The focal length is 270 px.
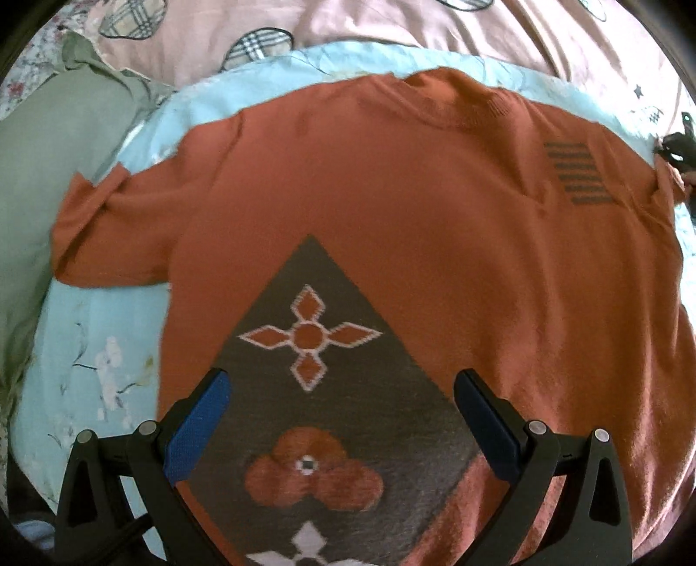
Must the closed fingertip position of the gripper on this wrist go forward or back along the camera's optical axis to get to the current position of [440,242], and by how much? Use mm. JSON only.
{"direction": "forward", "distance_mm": 29}

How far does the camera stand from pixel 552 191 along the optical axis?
0.603 feet

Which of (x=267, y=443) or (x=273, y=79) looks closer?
(x=267, y=443)

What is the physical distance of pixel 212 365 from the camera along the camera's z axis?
5.33 inches

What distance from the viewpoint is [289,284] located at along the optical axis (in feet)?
0.51

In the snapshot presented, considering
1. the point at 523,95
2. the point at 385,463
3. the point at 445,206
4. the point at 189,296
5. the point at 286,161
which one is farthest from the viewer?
the point at 523,95

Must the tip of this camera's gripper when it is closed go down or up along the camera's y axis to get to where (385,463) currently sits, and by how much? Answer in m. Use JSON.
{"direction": "down", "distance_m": 0.047}

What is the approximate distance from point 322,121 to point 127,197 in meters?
0.23

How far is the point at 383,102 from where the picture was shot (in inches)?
8.26

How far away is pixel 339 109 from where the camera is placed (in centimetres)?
21.5

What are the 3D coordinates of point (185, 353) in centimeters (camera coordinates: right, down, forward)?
(-9.4, 3.6, 13.8)

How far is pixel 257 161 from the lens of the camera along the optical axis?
200mm

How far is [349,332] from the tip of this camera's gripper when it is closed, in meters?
0.02

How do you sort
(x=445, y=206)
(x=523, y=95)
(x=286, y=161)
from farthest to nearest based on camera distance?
(x=523, y=95) > (x=286, y=161) > (x=445, y=206)

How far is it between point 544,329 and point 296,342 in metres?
0.15

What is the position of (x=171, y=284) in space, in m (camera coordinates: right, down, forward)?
(-0.112, -0.005, 0.150)

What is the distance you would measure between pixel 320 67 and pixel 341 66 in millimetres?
28

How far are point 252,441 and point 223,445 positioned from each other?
0.02 meters

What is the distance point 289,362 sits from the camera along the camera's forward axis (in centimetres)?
13.6

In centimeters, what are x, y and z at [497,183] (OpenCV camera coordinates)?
(12.6, -8.9, 18.0)

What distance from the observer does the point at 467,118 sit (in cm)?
19.9

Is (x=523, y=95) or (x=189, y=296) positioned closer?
(x=189, y=296)

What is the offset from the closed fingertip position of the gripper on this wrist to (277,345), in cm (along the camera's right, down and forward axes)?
(-3.5, -0.6, 0.9)

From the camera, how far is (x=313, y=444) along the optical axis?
0.12 metres

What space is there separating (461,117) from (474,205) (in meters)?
0.11

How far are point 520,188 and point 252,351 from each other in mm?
242
